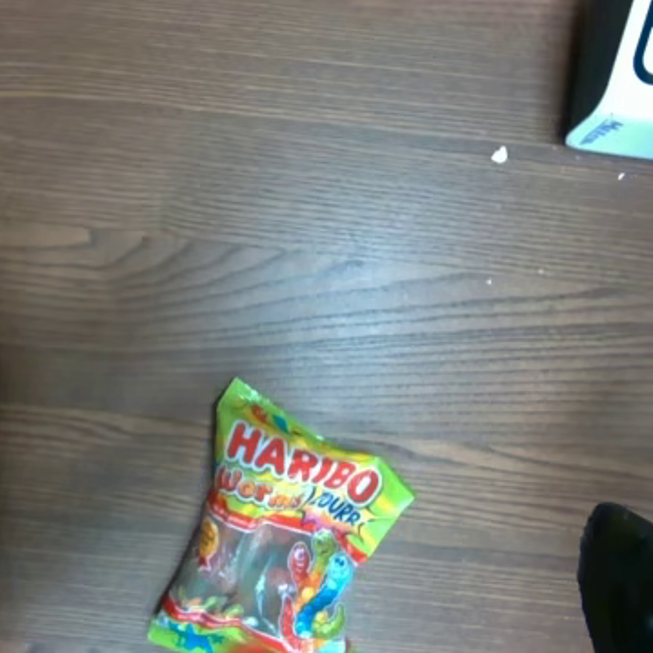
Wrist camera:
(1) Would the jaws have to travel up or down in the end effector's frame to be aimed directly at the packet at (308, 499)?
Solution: down
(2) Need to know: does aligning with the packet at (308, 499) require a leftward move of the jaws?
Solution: no
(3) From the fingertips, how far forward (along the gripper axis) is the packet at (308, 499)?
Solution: 21.8 cm
